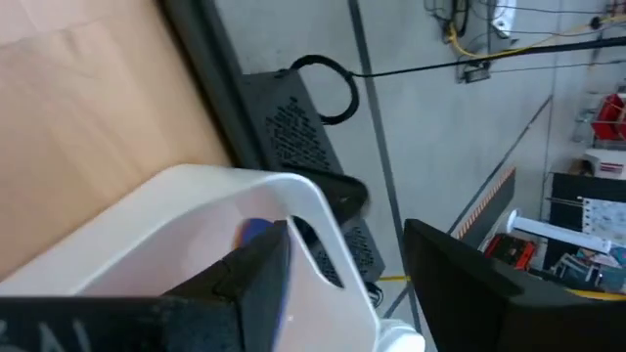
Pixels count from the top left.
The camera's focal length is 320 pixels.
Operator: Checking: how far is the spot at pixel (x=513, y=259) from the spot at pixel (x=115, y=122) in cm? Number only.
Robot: 366.9
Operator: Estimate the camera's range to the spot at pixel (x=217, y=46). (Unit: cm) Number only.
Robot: 14.8
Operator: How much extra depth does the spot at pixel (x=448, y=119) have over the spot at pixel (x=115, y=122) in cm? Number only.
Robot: 199.1
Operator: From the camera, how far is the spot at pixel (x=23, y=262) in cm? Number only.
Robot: 12.6
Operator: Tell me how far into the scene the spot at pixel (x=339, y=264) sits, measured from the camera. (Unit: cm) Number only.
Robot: 15.7
